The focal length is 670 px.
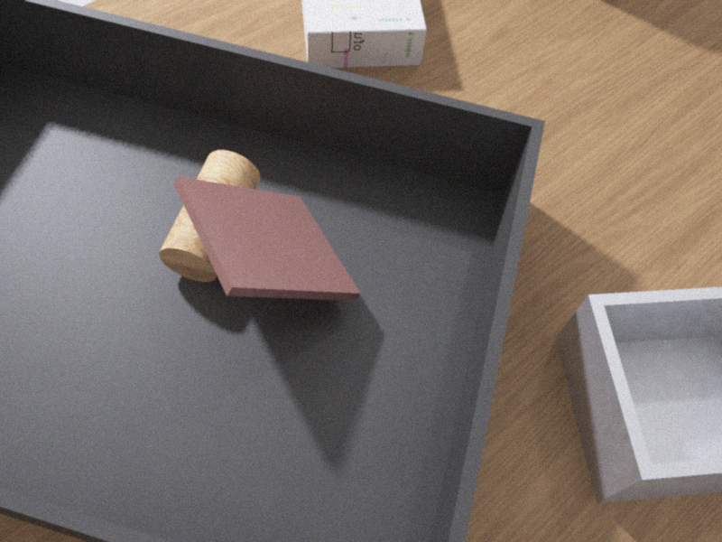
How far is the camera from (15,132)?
48.2 centimetres

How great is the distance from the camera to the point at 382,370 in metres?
0.409

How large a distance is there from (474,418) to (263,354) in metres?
0.145

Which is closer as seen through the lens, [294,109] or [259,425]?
[259,425]

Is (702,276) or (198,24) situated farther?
(198,24)

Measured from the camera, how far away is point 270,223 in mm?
416

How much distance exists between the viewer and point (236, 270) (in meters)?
0.362

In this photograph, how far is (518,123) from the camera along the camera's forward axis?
418 millimetres

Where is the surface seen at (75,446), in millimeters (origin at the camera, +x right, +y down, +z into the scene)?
(-161, 99, 376)

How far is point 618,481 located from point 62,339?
330mm

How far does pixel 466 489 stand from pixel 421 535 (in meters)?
0.074

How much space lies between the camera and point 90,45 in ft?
1.532

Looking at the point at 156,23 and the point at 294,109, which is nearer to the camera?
the point at 294,109

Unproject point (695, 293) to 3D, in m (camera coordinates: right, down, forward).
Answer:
(0.190, 0.013, 0.381)

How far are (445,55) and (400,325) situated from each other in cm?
25.0

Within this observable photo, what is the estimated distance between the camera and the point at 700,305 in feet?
1.270

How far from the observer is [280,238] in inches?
16.09

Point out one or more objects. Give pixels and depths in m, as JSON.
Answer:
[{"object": "tile", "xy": [263, 243], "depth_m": 0.395}]
